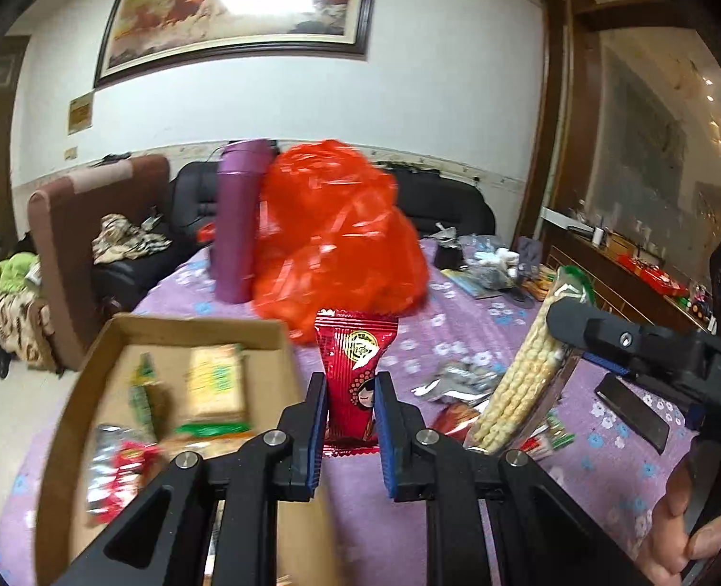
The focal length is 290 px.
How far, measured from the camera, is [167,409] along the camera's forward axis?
0.672 feet

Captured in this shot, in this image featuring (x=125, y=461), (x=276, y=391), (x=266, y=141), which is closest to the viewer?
(x=125, y=461)

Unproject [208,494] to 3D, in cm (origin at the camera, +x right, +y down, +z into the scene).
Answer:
(-4.2, 5.5, 5.8)

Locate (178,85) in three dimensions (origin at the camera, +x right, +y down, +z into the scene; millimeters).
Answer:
(-1105, -1303, 1203)

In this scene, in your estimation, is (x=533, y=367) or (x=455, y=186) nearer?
(x=533, y=367)

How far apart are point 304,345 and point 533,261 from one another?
461mm

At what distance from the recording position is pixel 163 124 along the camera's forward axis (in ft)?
4.302

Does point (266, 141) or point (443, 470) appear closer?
point (443, 470)

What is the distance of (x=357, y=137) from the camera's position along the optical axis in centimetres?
154.8

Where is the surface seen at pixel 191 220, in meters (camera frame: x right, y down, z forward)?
(-0.905, -0.400, 1.355)

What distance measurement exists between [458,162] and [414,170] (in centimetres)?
31.7

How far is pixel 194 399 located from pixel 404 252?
31.0 cm

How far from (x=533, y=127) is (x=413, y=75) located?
0.895 metres

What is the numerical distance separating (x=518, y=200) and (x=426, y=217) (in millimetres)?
819

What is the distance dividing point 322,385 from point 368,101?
1.758 meters

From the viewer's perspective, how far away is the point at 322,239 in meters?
0.331

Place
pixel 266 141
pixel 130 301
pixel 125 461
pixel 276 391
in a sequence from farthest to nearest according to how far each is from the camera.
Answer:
pixel 130 301 → pixel 266 141 → pixel 276 391 → pixel 125 461

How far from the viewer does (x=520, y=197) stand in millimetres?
1762

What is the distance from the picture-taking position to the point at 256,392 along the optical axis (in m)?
0.255

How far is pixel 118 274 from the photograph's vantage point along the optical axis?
896mm

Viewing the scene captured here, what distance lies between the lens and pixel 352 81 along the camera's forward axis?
1.370 meters

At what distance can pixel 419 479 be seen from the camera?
0.210 ft

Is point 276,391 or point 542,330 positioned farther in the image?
point 276,391
